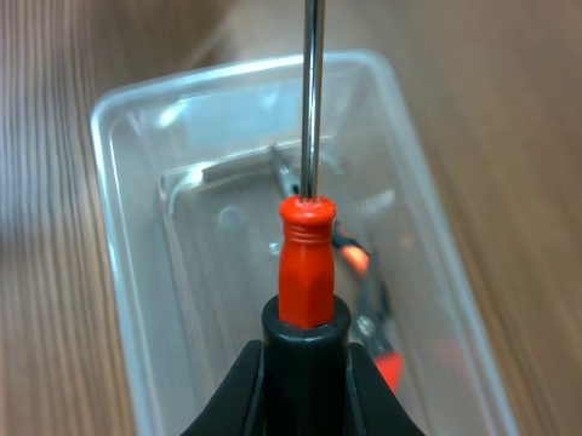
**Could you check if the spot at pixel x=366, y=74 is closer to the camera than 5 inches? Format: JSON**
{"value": false}

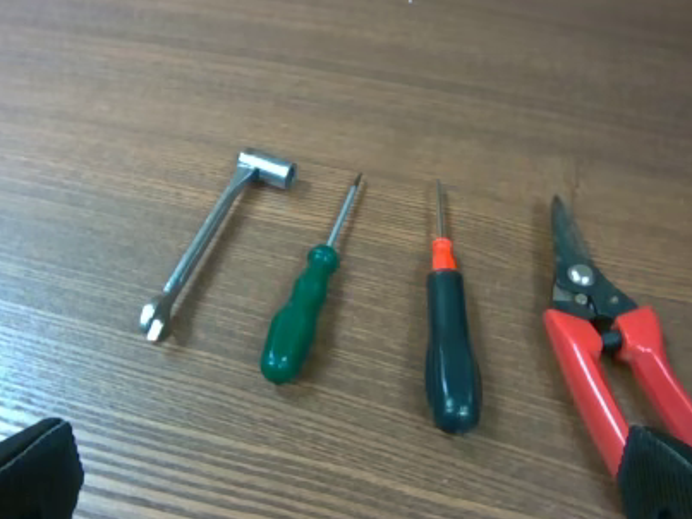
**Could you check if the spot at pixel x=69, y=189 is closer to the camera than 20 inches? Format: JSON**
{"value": true}

